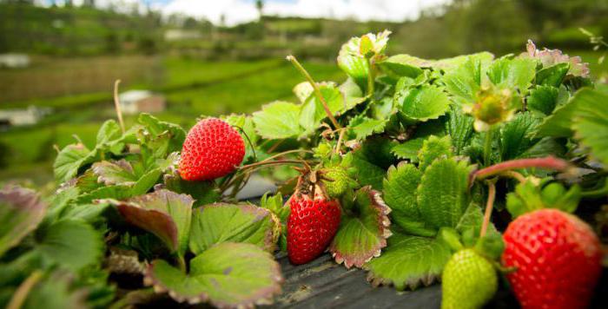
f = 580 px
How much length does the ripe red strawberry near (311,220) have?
From one end to the other, the ripe red strawberry near (311,220) is roughly 2 inches.

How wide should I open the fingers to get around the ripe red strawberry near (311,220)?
A grasp on the ripe red strawberry near (311,220) requires a jaw opening of about 1 inch.

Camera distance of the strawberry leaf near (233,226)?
The range from the camera to the strawberry leaf near (233,226) is 11 inches.

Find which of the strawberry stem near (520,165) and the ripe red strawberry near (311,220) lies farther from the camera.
Out of the strawberry stem near (520,165) and the ripe red strawberry near (311,220), the one further from the camera is the ripe red strawberry.

